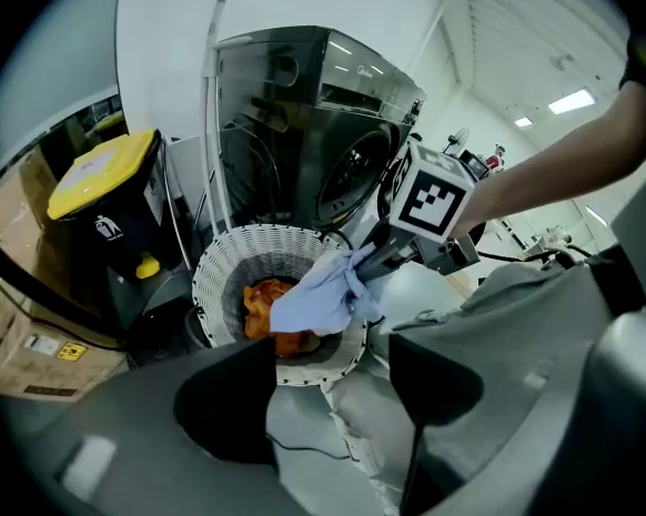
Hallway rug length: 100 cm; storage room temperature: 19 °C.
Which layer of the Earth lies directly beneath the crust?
The mantle
The orange garment at (261, 302) — depth? No need to be exact. Reply in plain English.
Estimated at 50 centimetres.
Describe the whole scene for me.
A hand-held gripper with a black and white marker cube on it is holding a light blue cloth over a round woven basket with orange fabric inside. Behind the basket is a dark front-loading machine, and to the left are a black bin with a yellow lid and some cardboard boxes. The room has white walls and bright ceiling lights.
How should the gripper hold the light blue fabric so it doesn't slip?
Pinch a thick fold firmly.
From the point at (219, 168), how far is the point at (261, 319)? No need to be exact. Reply in plain English.
Around 45 centimetres.
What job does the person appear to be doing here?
Handling laundry at a basket
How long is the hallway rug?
The hallway rug is 100 cm long.
